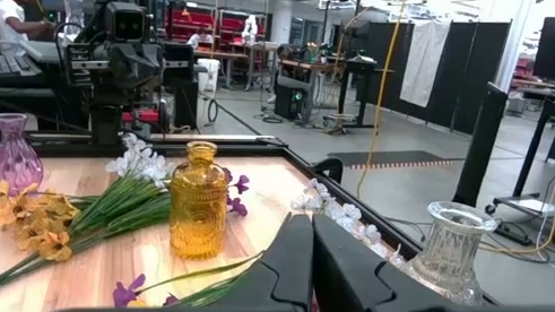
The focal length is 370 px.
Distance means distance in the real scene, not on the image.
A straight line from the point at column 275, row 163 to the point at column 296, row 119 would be 455.2 centimetres long.
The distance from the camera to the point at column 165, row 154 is 73.3 centimetres.
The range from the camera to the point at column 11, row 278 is 33.5 centimetres.
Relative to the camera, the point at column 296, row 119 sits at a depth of 531.1 centimetres.
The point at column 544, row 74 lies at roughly 299.4 centimetres from the camera.
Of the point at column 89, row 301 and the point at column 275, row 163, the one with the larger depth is the point at column 275, row 163.
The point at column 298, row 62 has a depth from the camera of 530.2 centimetres.
